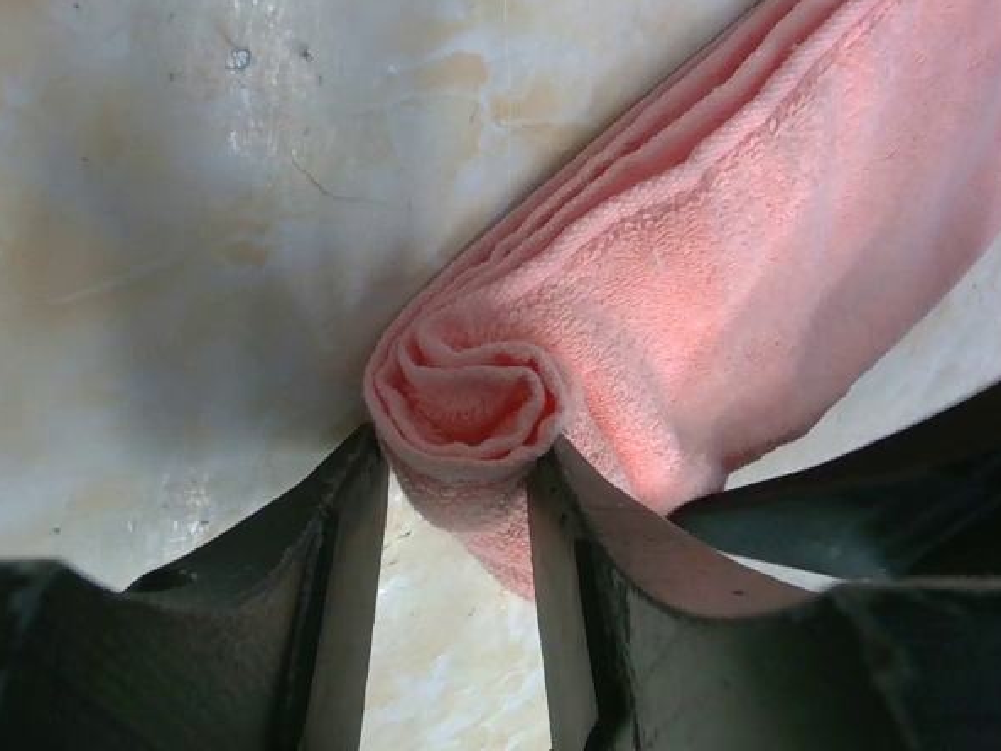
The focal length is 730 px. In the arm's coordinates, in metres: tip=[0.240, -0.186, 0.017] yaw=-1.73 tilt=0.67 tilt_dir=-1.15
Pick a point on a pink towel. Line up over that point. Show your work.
Pink towel: pixel (665, 313)
Spot straight below the gripper: (452, 440)
Error right in the picture ≈ 0.052 m
Error up in the picture ≈ 0.017 m
Picture right, in the arm's axes = (cos(yaw), sin(yaw)) = (cos(-1.73), sin(-1.73)) = (-0.159, -0.987)
Picture up, in the arm's axes = (-sin(yaw), cos(yaw)) = (0.987, -0.159)
Move = error right × picture right + error up × picture up = 0.052 × (-0.159, -0.987) + 0.017 × (0.987, -0.159) = (0.009, -0.054) m
Goal = tip + move = (0.240, -0.186) + (0.009, -0.054) = (0.249, -0.240) m
Distance to move = √(0.009² + (-0.054)²) = 0.055 m
Lined up before moving (within 0.02 m)? 0.055 ≥ 0.02, so no
